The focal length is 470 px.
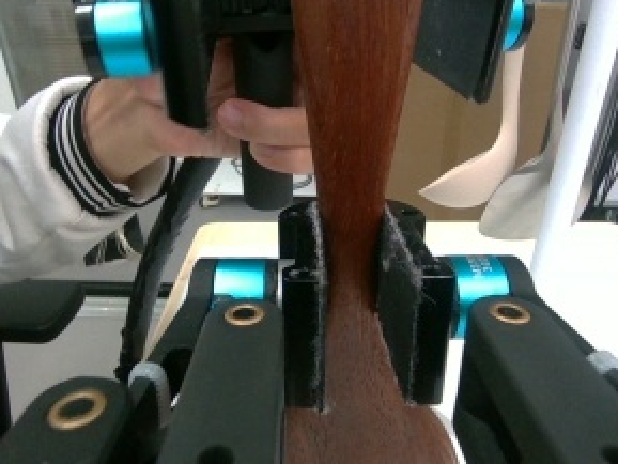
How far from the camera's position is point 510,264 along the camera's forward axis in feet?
0.264

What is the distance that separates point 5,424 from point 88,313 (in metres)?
0.982

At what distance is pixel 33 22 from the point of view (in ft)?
7.473

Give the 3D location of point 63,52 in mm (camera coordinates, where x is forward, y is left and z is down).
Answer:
(2354, 1275, -932)

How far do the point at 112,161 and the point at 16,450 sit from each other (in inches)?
10.52

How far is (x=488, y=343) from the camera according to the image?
6.2cm

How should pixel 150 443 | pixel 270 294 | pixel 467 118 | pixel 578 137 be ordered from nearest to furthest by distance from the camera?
1. pixel 150 443
2. pixel 270 294
3. pixel 578 137
4. pixel 467 118

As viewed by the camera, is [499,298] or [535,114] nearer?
[499,298]

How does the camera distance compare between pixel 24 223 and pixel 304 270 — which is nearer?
pixel 304 270

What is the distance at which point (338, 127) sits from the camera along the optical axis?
0.080 m

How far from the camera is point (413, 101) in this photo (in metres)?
1.728

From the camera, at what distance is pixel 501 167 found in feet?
1.090

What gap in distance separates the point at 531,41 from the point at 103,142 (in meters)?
1.759

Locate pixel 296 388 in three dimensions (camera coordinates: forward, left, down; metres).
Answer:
(0.083, 0.002, 0.028)

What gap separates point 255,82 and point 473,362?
177 mm

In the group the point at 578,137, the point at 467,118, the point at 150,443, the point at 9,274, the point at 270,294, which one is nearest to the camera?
the point at 150,443

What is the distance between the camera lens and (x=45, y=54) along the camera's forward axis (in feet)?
7.712

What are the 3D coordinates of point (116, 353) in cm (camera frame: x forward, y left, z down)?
(130.8, 54.5, 34.5)

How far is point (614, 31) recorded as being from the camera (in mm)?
268

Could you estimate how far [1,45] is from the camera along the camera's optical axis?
2308mm

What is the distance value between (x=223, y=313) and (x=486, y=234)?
1.159 ft

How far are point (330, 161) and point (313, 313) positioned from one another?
27 millimetres

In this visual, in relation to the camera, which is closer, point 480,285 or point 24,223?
point 480,285
